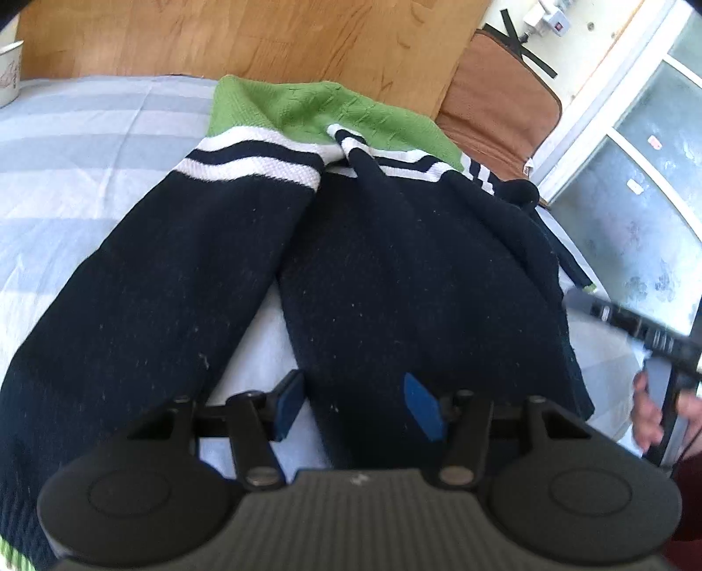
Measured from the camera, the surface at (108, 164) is 16.1 centimetres away.
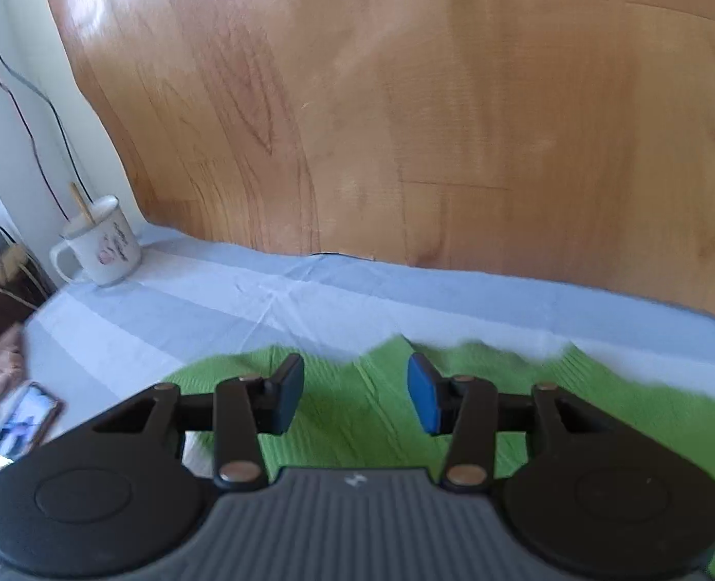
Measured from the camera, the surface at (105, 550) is 3.4 centimetres away.
